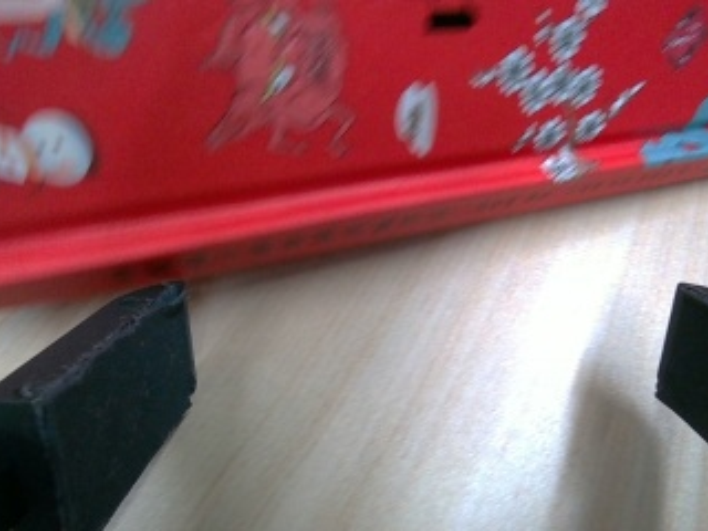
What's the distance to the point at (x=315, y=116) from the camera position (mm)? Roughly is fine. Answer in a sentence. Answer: It's 84 millimetres away.
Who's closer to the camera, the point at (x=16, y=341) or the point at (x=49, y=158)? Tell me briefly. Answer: The point at (x=49, y=158).
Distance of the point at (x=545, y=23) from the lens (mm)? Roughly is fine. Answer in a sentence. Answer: It's roughly 99 millimetres from the lens.
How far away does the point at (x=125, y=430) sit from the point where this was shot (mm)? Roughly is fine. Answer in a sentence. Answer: It's 66 millimetres away.
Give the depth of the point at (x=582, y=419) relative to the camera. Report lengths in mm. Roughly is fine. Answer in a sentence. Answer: The camera is 97 millimetres from the point at (x=582, y=419).
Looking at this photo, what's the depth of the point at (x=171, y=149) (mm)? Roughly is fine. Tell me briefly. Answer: Somewhere near 80 millimetres.
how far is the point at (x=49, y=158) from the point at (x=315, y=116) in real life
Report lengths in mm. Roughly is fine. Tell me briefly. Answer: Approximately 42 millimetres.
